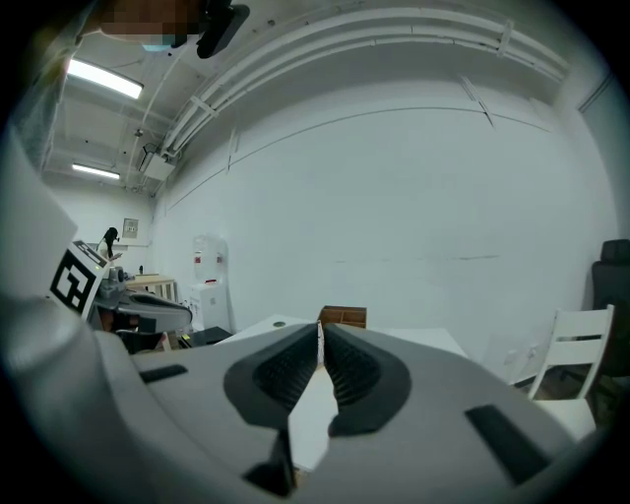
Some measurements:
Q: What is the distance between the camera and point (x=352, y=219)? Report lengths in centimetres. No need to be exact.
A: 87
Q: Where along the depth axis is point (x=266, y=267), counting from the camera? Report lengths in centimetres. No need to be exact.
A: 112
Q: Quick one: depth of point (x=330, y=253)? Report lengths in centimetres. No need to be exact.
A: 92
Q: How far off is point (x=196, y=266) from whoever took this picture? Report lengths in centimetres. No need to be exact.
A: 114
